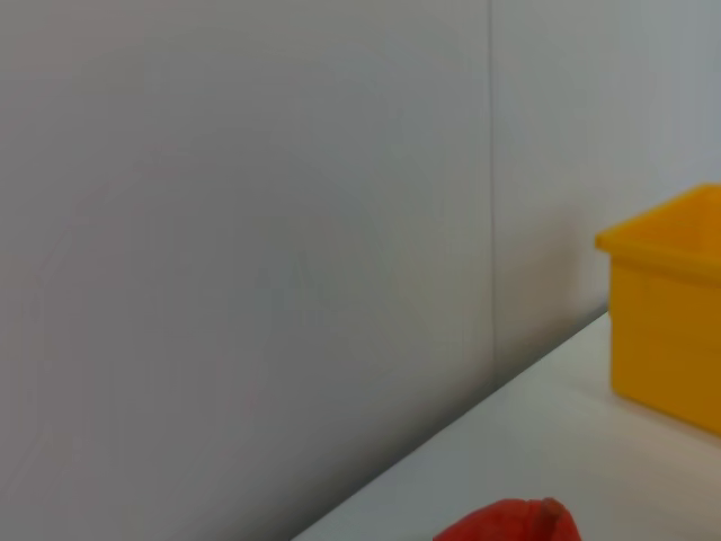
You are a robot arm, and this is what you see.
How far is the surface at (159, 411) from where the picture was taken? 33.5cm
how far away is the surface at (86, 242) from the surface at (159, 411) 9.2cm
What's the range from the camera to the surface at (205, 237)? 33.2cm
Quick one: depth of the surface at (442, 144)? 42.8cm
From the camera, how far is the surface at (103, 178)? 29.4cm
Along the viewing direction, how far away is the surface at (489, 352)? 51.5cm
